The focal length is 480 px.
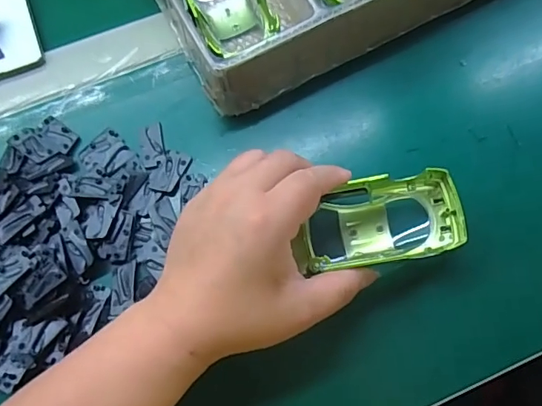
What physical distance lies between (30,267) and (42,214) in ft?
0.114

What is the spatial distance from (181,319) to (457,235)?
0.174m

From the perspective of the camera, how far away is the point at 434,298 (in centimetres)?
31.1

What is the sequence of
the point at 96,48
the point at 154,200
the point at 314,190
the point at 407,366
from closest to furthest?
the point at 314,190 < the point at 407,366 < the point at 154,200 < the point at 96,48

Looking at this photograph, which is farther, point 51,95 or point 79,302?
point 51,95

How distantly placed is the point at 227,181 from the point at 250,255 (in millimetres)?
50

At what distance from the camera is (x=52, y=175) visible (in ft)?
1.124

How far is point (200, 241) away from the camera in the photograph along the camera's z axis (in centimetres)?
26.5

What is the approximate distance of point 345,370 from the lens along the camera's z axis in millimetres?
303

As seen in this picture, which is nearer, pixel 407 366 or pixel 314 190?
pixel 314 190

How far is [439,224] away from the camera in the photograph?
0.310 m

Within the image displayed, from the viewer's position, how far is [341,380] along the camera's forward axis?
30.3 cm

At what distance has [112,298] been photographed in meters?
0.319

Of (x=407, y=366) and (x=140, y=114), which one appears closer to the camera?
(x=407, y=366)

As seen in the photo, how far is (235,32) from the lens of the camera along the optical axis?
367 mm

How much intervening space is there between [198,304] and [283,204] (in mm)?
69

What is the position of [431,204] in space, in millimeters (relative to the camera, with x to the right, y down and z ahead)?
(107, 1, 313)

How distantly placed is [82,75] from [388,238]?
26.1 cm

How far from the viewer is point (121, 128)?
35.8 cm

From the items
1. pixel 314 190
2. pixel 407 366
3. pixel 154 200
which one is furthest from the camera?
pixel 154 200

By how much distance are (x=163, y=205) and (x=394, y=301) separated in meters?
0.168

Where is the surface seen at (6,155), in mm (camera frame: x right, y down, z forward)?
(-188, -34, 349)

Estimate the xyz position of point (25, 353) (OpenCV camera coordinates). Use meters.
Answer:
(-0.149, 0.092, 0.305)
